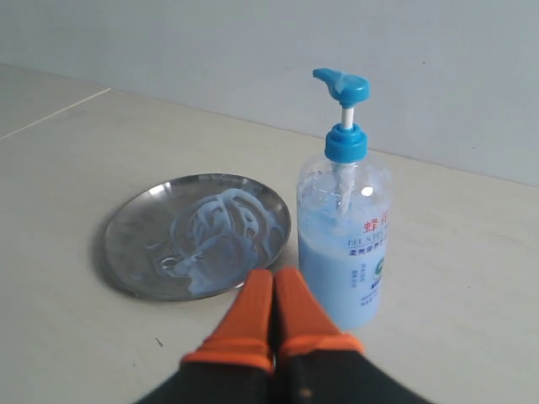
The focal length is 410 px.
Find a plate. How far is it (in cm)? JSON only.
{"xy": [144, 244], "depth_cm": 58.4}
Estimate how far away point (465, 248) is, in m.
0.538
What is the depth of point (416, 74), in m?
0.641
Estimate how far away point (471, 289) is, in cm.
48.5
